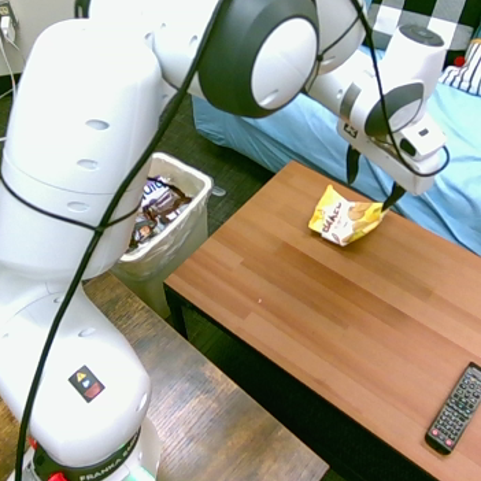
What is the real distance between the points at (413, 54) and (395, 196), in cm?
28.4
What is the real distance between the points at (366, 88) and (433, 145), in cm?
17.6
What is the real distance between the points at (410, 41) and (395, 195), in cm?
29.1
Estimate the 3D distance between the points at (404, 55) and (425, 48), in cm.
2.9
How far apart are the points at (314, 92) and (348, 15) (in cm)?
26.4
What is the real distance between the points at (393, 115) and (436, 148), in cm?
13.8
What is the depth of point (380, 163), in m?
0.912
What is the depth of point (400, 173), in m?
0.880
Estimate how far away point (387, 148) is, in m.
0.887
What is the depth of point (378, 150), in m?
0.901
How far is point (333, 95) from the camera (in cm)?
75.2
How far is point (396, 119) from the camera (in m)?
0.739
